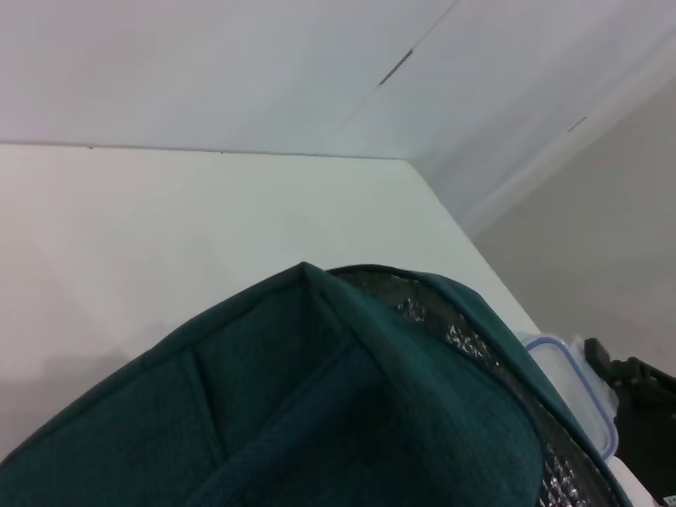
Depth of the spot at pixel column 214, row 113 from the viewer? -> 509 mm
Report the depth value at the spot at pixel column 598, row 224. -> 1671 mm
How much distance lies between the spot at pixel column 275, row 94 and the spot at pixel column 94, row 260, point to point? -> 220 mm
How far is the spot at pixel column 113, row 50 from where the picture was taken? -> 390 mm
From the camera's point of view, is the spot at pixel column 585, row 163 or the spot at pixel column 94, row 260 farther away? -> the spot at pixel column 585, row 163
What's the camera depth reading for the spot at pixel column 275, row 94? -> 535 mm
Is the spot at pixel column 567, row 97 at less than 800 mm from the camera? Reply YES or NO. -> NO
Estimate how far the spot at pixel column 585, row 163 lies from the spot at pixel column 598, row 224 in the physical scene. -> 161 mm
